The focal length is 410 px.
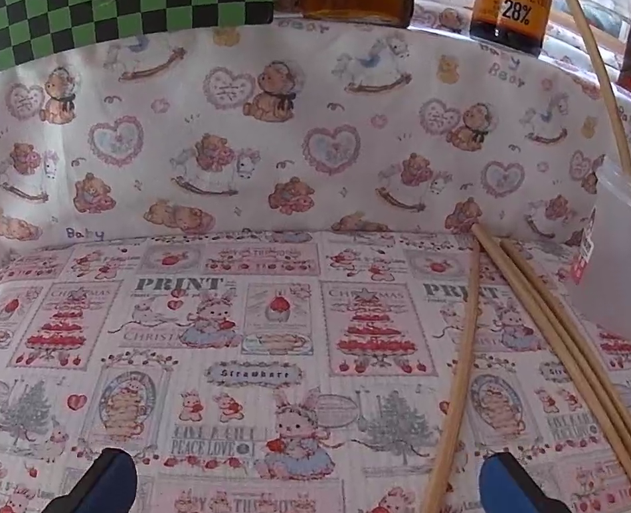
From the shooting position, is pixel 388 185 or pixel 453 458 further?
pixel 388 185

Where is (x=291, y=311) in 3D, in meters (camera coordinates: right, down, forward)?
(-0.013, 0.030, 0.221)

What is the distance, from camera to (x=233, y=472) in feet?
0.459

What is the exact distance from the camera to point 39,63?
188 millimetres

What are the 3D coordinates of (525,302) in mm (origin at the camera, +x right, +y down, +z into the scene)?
(138, 25, 241)

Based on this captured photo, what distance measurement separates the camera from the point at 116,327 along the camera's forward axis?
7.94 inches

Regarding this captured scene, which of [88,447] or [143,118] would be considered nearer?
[88,447]

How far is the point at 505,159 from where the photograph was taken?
0.273 m

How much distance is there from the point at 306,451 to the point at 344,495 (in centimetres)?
2.5

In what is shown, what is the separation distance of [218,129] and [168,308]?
0.110 metres

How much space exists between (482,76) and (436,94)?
0.035 m

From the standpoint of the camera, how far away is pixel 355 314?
0.223 m

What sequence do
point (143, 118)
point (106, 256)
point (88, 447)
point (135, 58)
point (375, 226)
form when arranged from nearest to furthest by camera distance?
point (88, 447) → point (135, 58) → point (143, 118) → point (106, 256) → point (375, 226)

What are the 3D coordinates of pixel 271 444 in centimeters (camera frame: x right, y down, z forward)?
(-1.8, 7.6, 15.3)

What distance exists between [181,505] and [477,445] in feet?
0.421

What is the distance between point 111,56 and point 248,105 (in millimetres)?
89

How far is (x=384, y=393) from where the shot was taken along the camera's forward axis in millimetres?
179

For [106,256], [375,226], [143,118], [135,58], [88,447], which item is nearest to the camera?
[88,447]

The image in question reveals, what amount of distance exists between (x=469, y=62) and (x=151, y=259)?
0.798 ft

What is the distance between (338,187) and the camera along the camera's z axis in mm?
270

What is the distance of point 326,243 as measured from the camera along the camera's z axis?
0.280 metres

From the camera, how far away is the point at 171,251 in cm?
26.3
